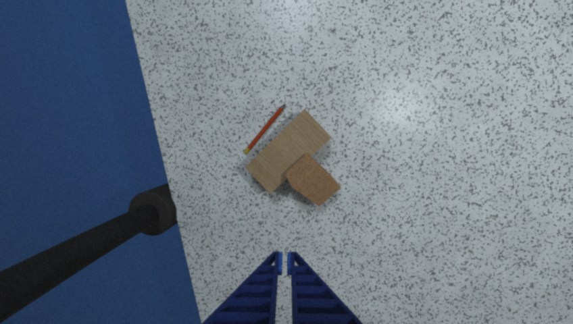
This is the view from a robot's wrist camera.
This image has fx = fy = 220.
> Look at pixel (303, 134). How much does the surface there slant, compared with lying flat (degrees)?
0°.
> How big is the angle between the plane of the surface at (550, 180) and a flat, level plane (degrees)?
0°.
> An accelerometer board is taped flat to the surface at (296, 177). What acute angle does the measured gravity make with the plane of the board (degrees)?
39°.
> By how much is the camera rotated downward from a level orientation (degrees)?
80°.
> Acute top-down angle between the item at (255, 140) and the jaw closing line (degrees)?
51°.
